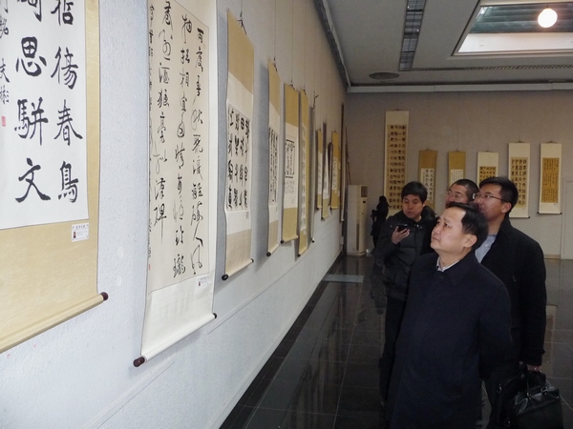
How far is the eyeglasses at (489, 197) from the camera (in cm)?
250.0
